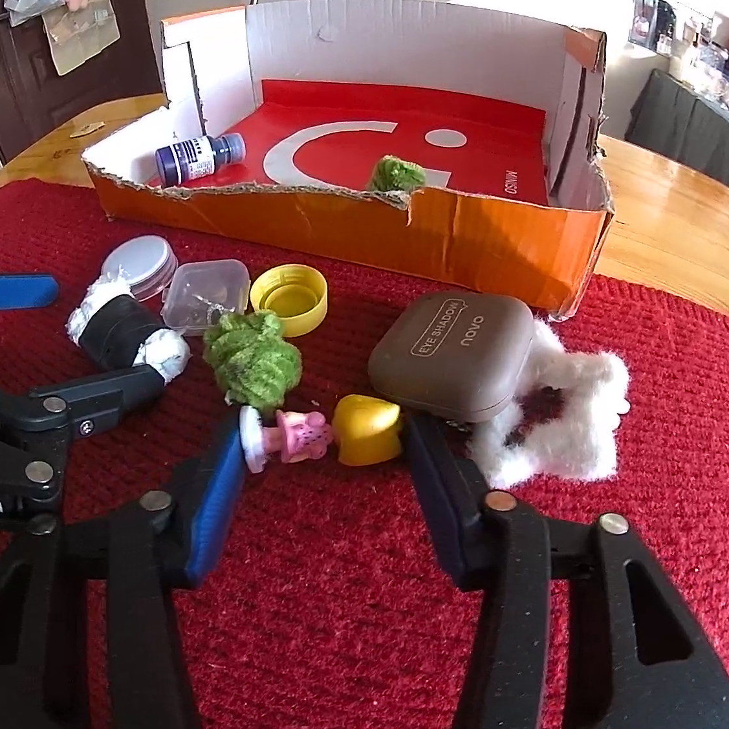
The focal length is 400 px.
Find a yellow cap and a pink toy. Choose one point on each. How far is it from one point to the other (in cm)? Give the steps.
Yellow cap: pixel (367, 430), depth ~ 11.0 cm
Pink toy: pixel (290, 436), depth ~ 11.1 cm
Difference in the image plane ~ 2.2 cm
Depth difference = 11.1 - 11.0 = 0.1 cm
Straight-line distance = sqrt(difference in the image plane**2 + depth difference**2) = sqrt(2.2**2 + 0.1**2) = 2.2 cm
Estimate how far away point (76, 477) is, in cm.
11.9
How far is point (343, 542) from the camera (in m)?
0.104
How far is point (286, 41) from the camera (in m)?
0.294
